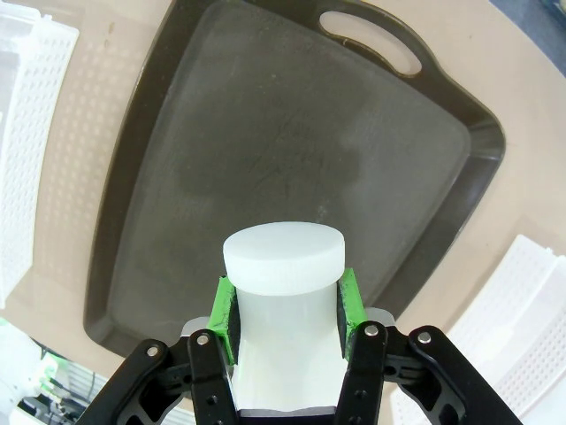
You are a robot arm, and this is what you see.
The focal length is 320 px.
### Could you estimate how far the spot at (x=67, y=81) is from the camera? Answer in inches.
Around 8.7 inches.

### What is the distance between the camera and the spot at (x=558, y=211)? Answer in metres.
Estimated at 0.273 metres.

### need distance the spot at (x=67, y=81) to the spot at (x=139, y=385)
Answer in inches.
Somewhere around 10.5 inches.

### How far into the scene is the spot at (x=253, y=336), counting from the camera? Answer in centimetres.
It's roughly 13.0 centimetres from the lens.

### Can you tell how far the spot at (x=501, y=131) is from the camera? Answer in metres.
0.214 metres or so.

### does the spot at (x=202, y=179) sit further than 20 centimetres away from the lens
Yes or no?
Yes

